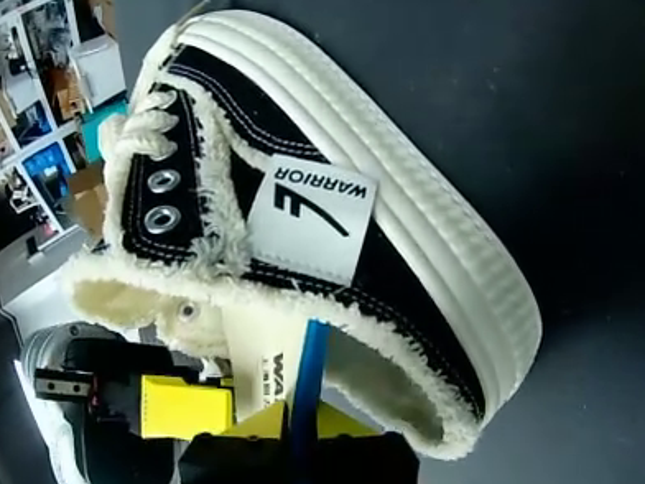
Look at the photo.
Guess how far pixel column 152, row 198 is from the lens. 0.099 m.
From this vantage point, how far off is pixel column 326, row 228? 0.096 m.
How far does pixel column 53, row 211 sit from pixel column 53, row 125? 0.863 m.
